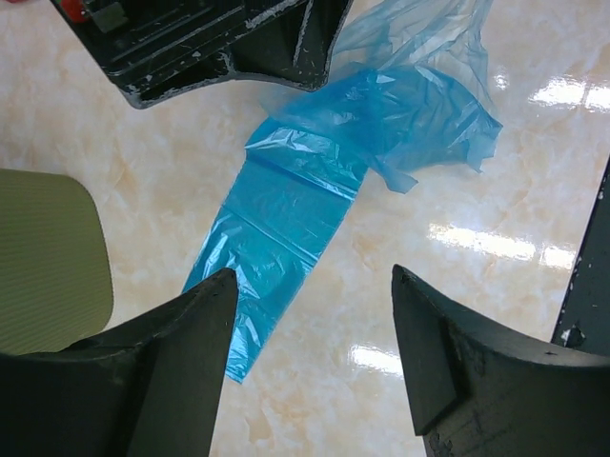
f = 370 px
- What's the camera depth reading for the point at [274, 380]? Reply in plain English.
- Somewhere near 15.4 inches.
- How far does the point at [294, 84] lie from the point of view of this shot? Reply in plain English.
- It's 7.5 inches away.
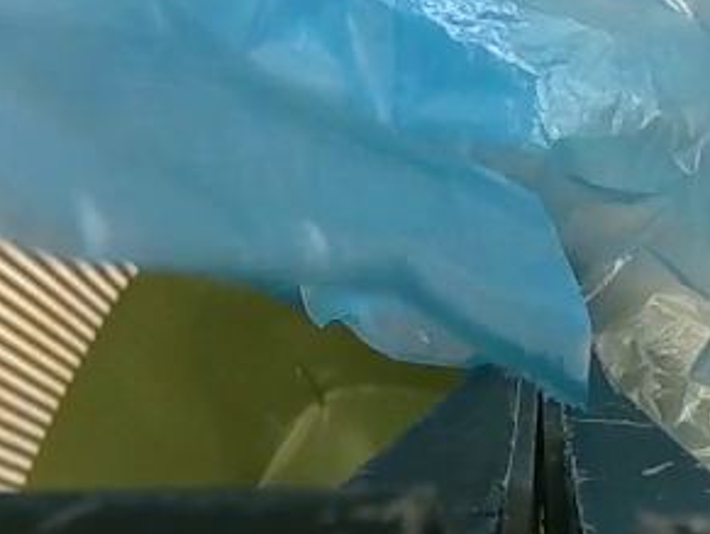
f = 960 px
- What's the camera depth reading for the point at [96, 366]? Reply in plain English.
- Somewhere near 14.9 inches.
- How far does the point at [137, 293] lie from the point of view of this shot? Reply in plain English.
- It's 15.3 inches away.
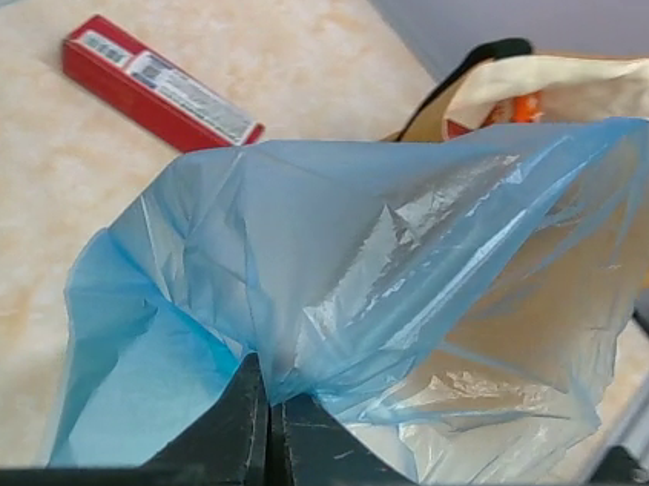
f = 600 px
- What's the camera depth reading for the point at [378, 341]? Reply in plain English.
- Somewhere near 4.8 inches.
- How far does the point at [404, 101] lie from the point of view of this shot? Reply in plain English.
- It's 28.1 inches away.
